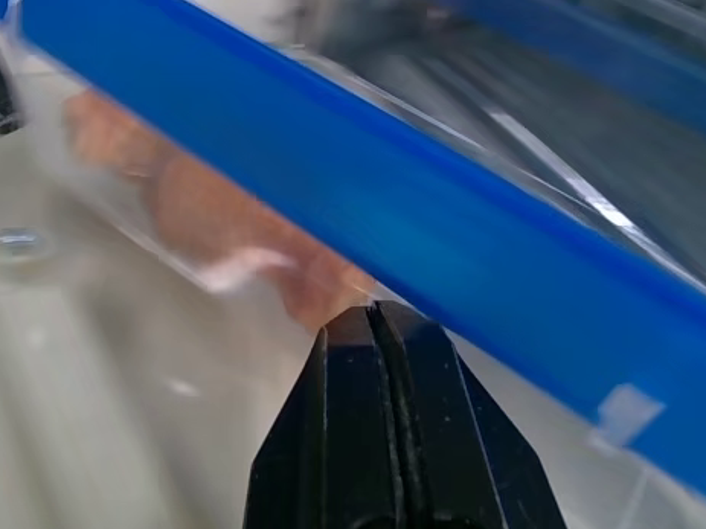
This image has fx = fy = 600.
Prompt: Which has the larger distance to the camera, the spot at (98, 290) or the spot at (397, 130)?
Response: spot at (98, 290)

